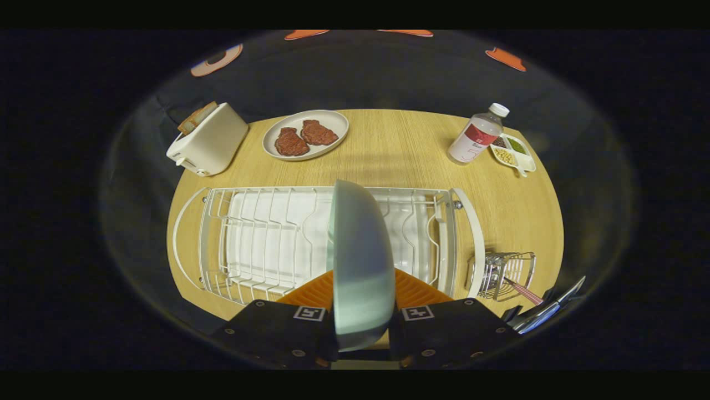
How far does the camera sit from the white dish rack at 266,239? In inches, please. A rough figure will do. Answer in JSON. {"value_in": 12}
Say the depth of the surface at 475,146. In inches, please. A rough figure will do. Answer in JSON. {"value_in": 10}
Report the point-to-point distance between the white dish rack at 266,239 and the surface at 436,148. In inches, please. A rough figure will do. Answer in JSON. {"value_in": 16}
